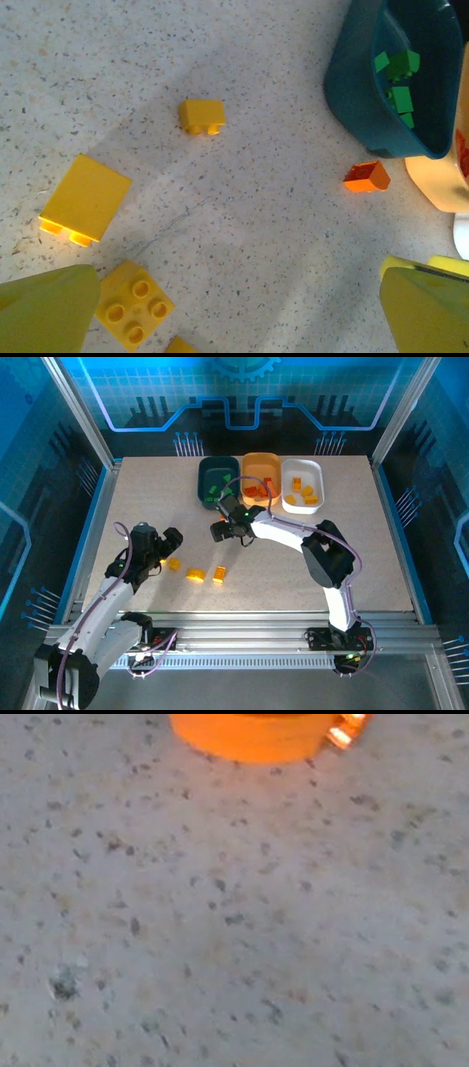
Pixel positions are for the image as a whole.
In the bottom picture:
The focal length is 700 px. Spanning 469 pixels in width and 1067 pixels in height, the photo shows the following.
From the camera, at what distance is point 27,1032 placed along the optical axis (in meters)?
0.155

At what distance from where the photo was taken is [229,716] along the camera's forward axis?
0.430 feet

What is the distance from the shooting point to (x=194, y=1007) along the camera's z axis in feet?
0.511

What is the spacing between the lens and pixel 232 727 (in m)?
0.136

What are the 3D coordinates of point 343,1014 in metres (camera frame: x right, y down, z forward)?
(0.023, 0.027, 0.156)

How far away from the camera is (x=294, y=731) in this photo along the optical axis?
0.450 ft

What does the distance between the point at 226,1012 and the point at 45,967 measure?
0.042m

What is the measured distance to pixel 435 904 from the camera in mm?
158

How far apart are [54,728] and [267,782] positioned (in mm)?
51

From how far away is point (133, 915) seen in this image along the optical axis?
0.516 feet

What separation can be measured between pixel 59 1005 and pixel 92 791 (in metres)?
0.049

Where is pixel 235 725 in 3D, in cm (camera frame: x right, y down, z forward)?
(0.0, -3.2, 13.5)

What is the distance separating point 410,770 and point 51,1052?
0.102 meters

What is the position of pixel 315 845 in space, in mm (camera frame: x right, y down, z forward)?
(18, -10, 158)

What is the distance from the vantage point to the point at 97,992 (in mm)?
156

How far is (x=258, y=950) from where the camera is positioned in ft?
0.514

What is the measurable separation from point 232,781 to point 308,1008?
5.3 cm

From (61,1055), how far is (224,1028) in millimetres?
37
